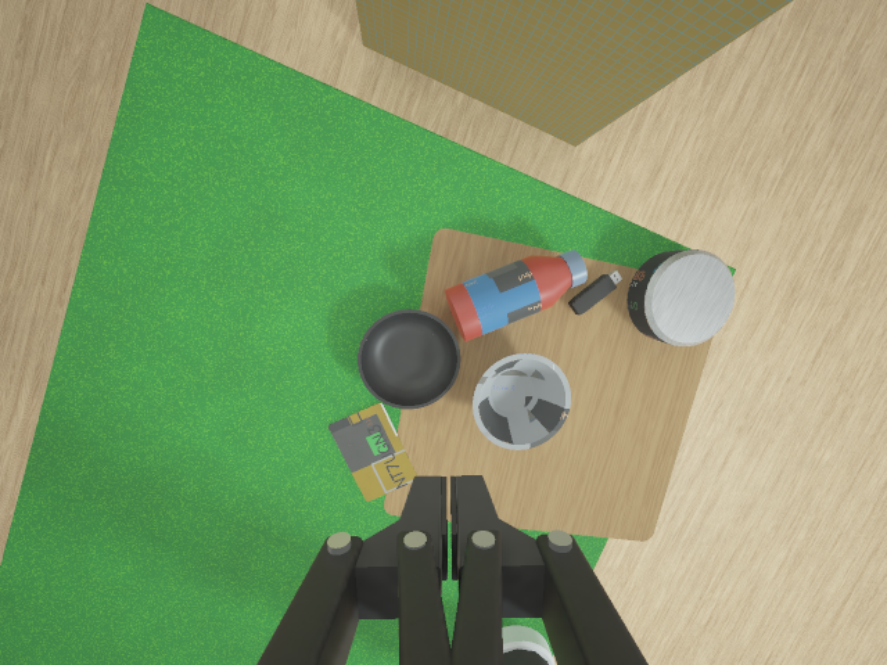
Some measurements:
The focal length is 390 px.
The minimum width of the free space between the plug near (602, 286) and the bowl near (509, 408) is 5.7 centimetres.
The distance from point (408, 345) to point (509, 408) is 11.1 centimetres.
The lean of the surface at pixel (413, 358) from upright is 90 deg.
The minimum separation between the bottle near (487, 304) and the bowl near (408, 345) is 0.6 centimetres.
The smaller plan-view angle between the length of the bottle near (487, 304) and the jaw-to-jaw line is 20 deg.
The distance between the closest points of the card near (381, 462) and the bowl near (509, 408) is 8.0 centimetres.
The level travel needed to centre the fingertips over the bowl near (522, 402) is 10.4 centimetres.
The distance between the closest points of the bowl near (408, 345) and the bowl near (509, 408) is 2.0 centimetres.
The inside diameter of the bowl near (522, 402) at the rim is 7.7 centimetres.
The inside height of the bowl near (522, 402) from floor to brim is 3.0 centimetres.
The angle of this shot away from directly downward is 12 deg.
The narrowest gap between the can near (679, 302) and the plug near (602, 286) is 1.1 centimetres.
